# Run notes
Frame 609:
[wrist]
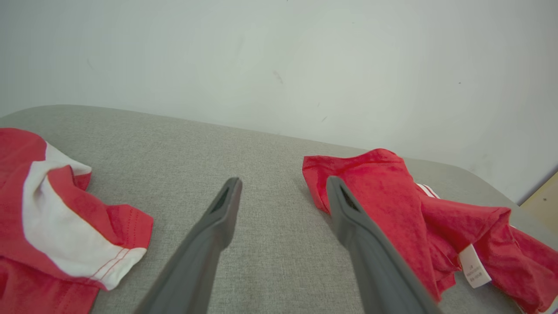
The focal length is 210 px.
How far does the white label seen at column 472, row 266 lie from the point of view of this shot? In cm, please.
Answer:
19.2 cm
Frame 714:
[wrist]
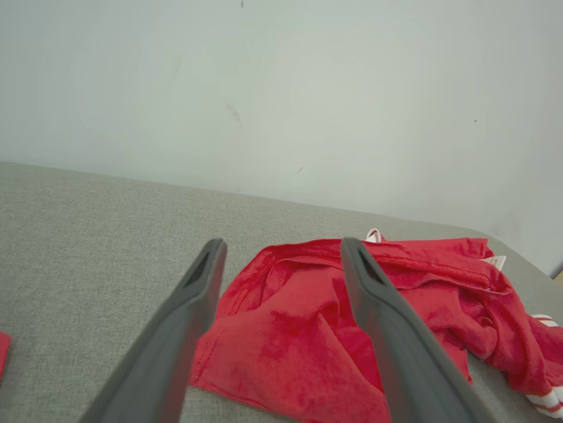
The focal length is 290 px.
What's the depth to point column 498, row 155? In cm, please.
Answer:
73.3 cm
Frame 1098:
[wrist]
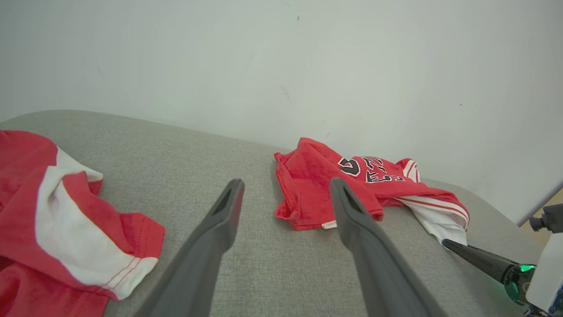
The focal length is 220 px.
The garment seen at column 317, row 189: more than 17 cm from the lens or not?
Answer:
yep
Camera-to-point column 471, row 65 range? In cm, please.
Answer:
58.3 cm
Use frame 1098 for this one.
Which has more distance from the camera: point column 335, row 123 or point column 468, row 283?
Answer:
point column 335, row 123
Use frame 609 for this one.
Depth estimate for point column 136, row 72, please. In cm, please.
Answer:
47.9 cm
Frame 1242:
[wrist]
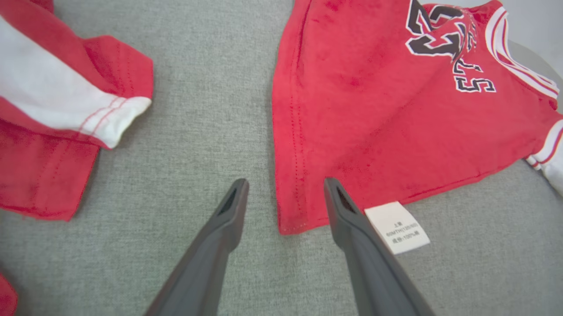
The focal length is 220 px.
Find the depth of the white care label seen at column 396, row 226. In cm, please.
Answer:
12.4 cm
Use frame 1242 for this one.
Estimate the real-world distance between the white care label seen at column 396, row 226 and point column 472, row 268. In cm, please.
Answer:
8.2 cm
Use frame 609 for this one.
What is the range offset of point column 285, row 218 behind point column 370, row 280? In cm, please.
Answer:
16.9 cm
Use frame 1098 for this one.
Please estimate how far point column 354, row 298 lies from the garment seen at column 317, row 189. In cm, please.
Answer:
11.7 cm
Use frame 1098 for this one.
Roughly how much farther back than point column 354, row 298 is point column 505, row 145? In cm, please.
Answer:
56.2 cm
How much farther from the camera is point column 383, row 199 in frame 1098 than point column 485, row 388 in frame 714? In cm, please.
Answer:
8.6 cm
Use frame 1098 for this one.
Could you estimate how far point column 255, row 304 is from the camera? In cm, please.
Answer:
16.3 cm
